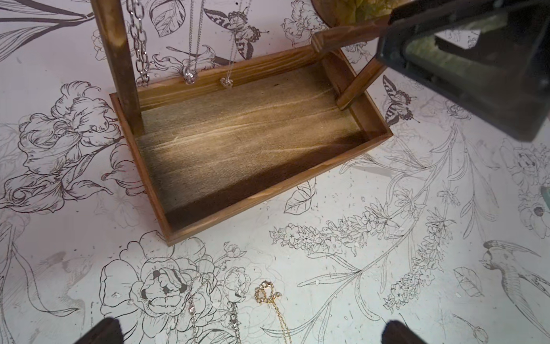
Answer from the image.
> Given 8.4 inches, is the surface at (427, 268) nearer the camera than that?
no
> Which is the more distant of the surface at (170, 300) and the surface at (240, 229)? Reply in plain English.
The surface at (240, 229) is further.
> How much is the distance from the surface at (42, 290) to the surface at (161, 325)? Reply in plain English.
Straight line: 4.1 inches.
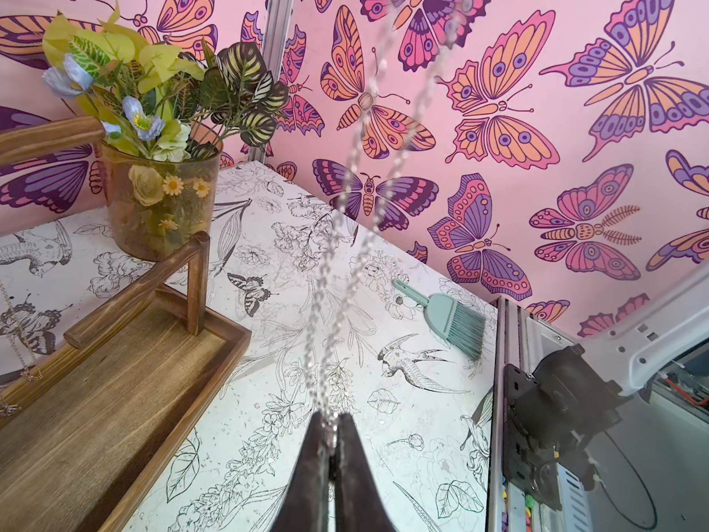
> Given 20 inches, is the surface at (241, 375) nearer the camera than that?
yes
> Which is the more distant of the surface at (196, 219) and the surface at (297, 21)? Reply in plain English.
The surface at (297, 21) is further.
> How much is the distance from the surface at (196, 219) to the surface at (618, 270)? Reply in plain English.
Straight line: 30.7 inches.
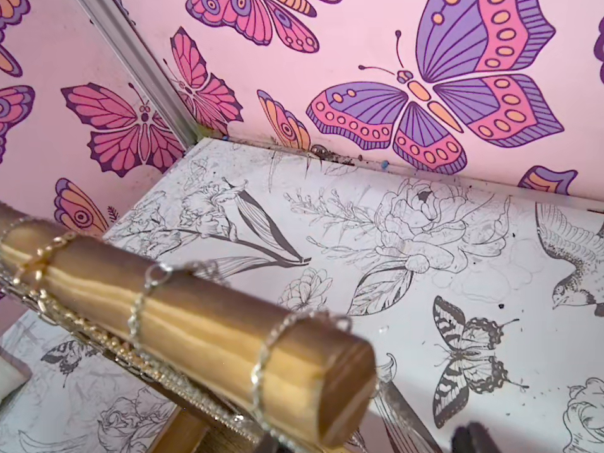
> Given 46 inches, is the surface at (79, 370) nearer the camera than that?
yes
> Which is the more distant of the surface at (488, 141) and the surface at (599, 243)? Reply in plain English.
The surface at (488, 141) is further.
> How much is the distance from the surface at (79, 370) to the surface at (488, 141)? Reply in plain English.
Straight line: 18.5 inches.
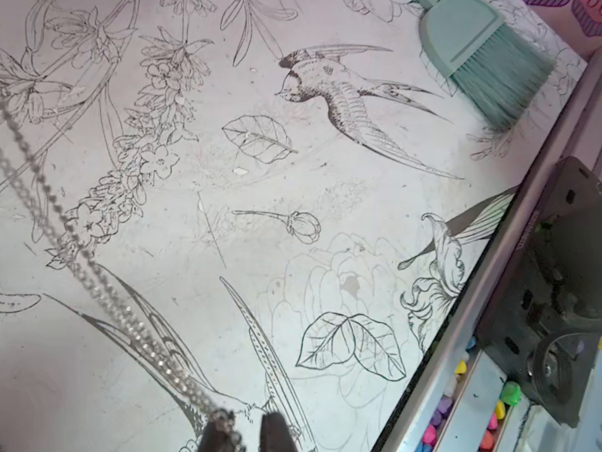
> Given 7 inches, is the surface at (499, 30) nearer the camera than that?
no
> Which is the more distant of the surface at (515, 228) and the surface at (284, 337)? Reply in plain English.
The surface at (515, 228) is further.
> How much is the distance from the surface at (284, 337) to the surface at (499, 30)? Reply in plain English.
Straight line: 13.8 inches.
